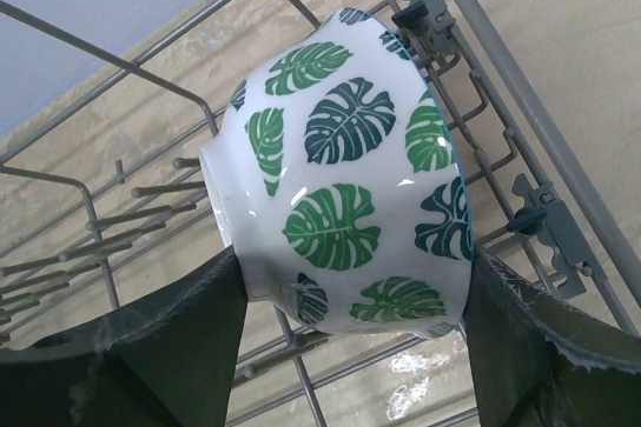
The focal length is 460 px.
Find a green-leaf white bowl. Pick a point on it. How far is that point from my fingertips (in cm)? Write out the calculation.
Where the fingertips would meet: pixel (357, 253), depth ≈ 14.8 cm
Green-leaf white bowl: pixel (336, 188), depth ≈ 11.8 cm
Ahead = object depth - fingertip depth = 11.8 - 14.8 = -3.0 cm
Right of the fingertips ≈ -0.4 cm
Down from the fingertips ≈ -2.2 cm
Straight-line distance = sqrt(ahead^2 + right^2 + down^2) = sqrt((-3.0)^2 + (-0.4)^2 + (-2.2)^2) = 3.7 cm
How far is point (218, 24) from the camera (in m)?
0.35
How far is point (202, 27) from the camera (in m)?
0.36
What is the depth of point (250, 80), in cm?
13.9
